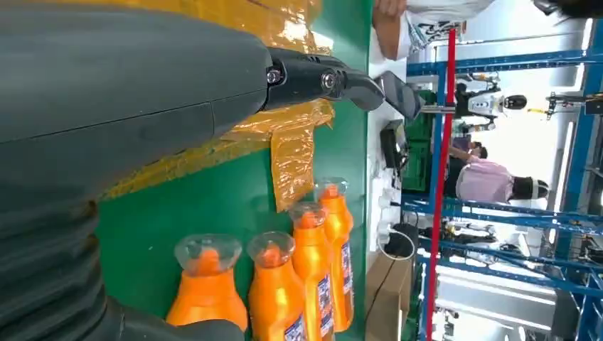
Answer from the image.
Depth to the surface at column 197, row 293, please. A rough figure will do.
29 cm

Judging from the image, how far is the surface at column 197, row 293 from the surface at column 215, row 305? A rough figure will do.
2 cm

How far away does the surface at column 215, row 305 sit from the point where this was shot? A rough figure will do.
29 cm

